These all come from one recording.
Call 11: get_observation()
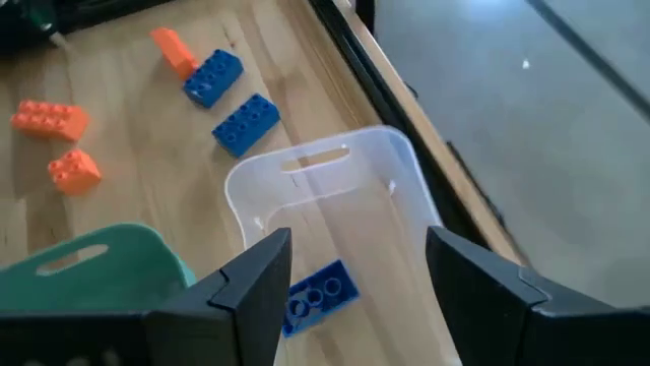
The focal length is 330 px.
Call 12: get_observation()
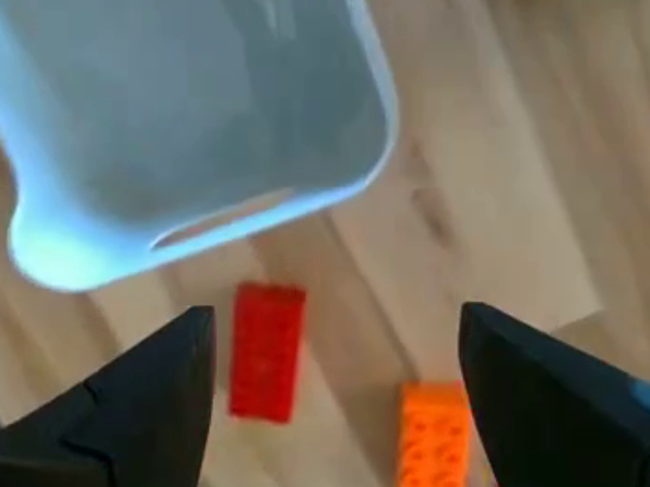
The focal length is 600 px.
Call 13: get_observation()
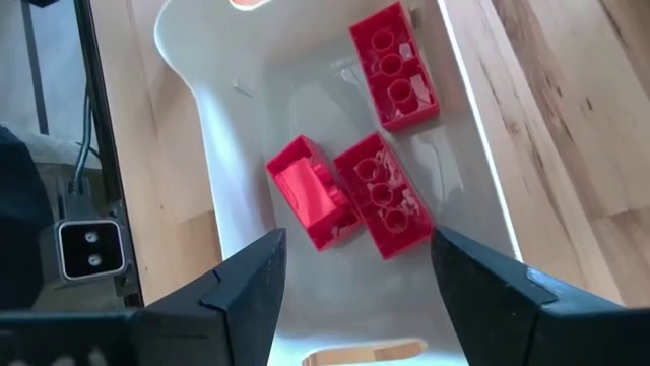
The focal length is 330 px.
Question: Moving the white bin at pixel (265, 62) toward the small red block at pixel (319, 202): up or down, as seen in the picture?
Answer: down

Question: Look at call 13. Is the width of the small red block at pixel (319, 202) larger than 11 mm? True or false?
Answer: true

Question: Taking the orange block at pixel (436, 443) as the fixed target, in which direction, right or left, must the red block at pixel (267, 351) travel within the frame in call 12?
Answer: right

